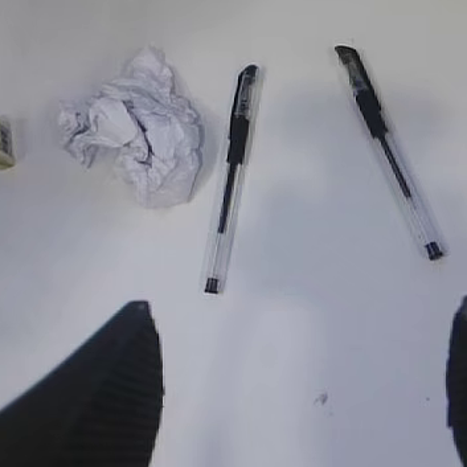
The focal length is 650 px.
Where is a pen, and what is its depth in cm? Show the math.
Pixel: (401, 180)
Edges: (342, 47), (437, 260)
Apparent size = √((437 − 342)² + (260 − 47)²) = 233 px
Physical size ≈ 14.9 cm
Distance = focal length × physical size ÷ apparent size = 650 × 14.9 ÷ 233 = 41.6 cm
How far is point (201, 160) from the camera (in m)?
0.42
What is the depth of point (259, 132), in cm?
42.1
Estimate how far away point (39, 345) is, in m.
0.41
